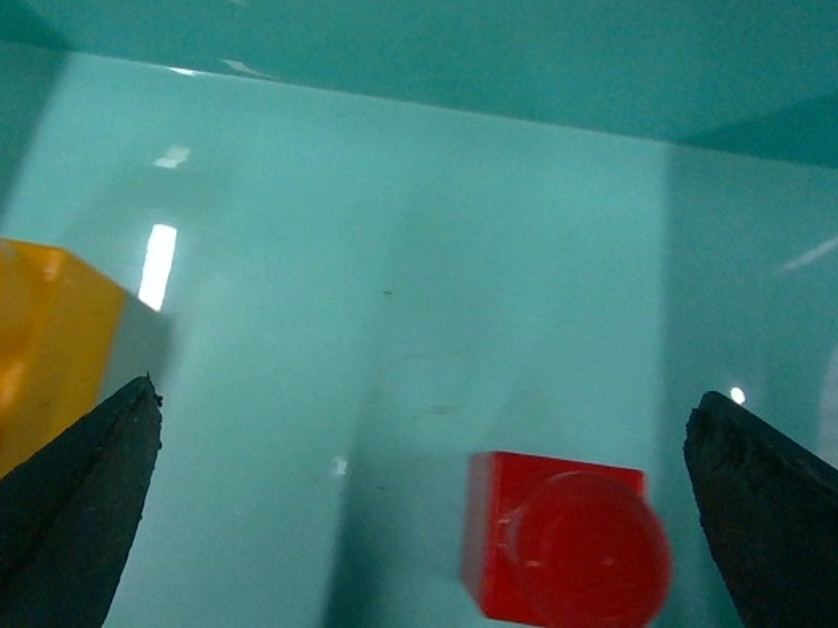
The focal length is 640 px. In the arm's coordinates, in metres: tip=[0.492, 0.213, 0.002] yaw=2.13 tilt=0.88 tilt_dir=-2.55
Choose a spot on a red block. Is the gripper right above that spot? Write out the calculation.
Red block: at (568, 547)
Where the gripper would land: (416, 445)
Error right in the picture: about 0.024 m
Error up in the picture: about -0.021 m
Picture right, in the arm's axes = (cos(yaw), sin(yaw)) = (cos(2.13), sin(2.13)) = (-0.531, 0.848)
Picture up, in the arm's axes = (-sin(yaw), cos(yaw)) = (-0.848, -0.531)
Move = error right * picture right + error up * picture up = 0.024 * (-0.531, 0.848) + (-0.021) * (-0.848, -0.531) = (0.005, 0.032) m
Goal = tip + move = (0.492, 0.213) + (0.005, 0.032) = (0.497, 0.245) m
Distance to move = sqrt(0.005^2 + 0.032^2) = 0.032 m
Lined up (within 0.02 m)? 0.032 >= 0.02, so no
